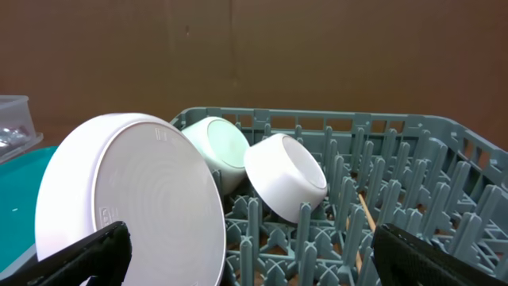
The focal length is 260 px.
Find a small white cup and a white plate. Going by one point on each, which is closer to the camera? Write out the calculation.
Small white cup: pixel (217, 139), depth ≈ 35.5 cm
White plate: pixel (128, 174), depth ≈ 17.6 cm
Comparison: 17.6 < 35.5
Closer: white plate
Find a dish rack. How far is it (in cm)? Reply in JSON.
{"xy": [413, 187], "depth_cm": 38.5}
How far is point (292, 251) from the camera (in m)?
0.303
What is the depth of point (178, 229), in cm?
20.4
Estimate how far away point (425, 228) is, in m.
0.320
